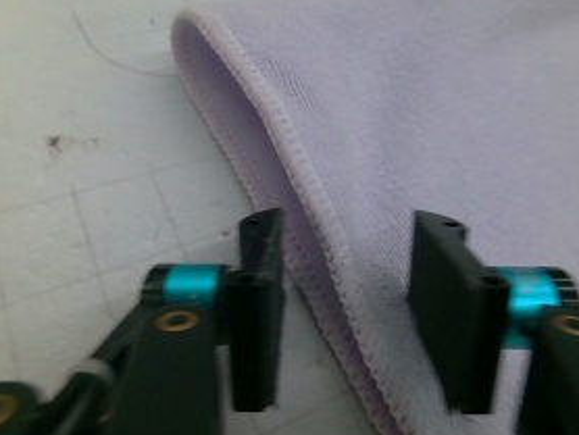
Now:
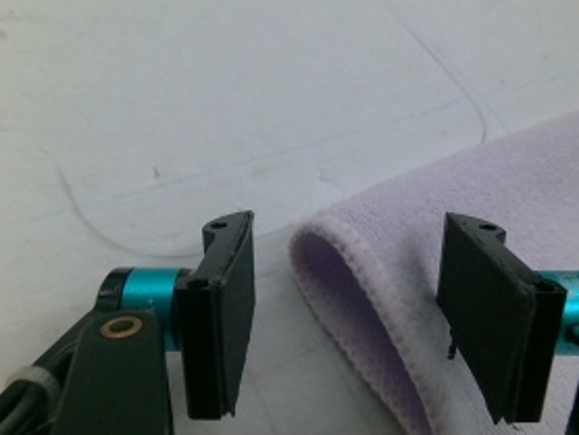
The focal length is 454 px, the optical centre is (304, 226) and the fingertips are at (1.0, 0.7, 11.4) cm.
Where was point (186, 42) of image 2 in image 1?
out of view
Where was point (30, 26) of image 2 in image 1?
out of view
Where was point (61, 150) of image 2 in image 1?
[75, 2]
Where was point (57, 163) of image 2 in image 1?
[72, 10]
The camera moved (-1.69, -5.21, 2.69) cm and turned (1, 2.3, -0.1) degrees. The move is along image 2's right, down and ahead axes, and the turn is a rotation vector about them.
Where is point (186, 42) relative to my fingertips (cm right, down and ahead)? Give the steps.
In image 1: out of view, so can't triangulate
Depth ~ 15.6 cm
Right of the camera = (x - centre x) * depth / focal length = (186 - 304) * 15.6 / 454 = -4.1 cm
Down from the camera = (y - centre y) * depth / focal length = (42 - 226) * 15.6 / 454 = -6.3 cm
Offset = (right, down, depth) - fingertips = (-4.1, -6.3, 15.6) - (1.0, 0.7, 11.4) = (-5.1, -7.0, 4.2) cm
Between the fingers? no
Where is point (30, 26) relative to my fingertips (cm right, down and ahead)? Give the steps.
In image 1: out of view, so can't triangulate
Depth ~ 14.4 cm
Right of the camera ~ -8.8 cm
Down from the camera ~ -6.5 cm
Offset = (right, down, depth) - fingertips = (-8.8, -6.5, 14.4) - (1.0, 0.7, 11.4) = (-9.8, -7.2, 3.0) cm
Between the fingers? no
